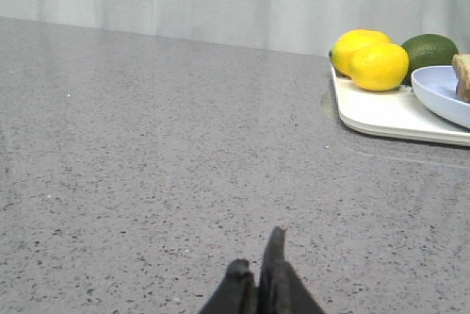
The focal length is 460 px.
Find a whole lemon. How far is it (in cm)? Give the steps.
Pixel: (379, 67)
Edge pixels: (348, 67), (408, 67)
Size in pixels = 408 − 348 = 60 px
True size ≈ 7.0 cm
Depth = focal length × true size / size in pixels = 460 × 7.0 / 60 = 53.7 cm
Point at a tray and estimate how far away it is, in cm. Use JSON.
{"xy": [393, 114], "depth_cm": 49.7}
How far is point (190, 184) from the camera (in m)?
0.315
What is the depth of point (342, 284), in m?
0.235
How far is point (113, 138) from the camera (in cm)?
37.1
